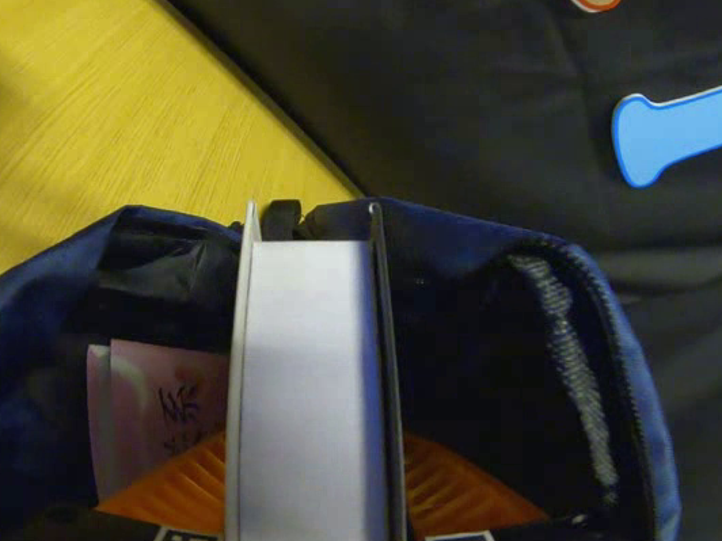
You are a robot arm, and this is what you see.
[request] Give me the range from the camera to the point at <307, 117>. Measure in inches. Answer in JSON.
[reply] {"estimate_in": 17.0}
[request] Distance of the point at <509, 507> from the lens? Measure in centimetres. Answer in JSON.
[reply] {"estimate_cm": 8.0}
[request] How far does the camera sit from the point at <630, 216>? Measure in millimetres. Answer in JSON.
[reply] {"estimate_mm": 495}
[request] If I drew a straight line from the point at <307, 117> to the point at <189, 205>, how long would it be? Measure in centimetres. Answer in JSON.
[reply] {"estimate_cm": 17.9}
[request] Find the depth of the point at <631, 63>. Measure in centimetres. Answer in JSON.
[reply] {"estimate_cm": 29.2}
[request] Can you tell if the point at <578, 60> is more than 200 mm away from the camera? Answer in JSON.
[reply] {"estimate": true}
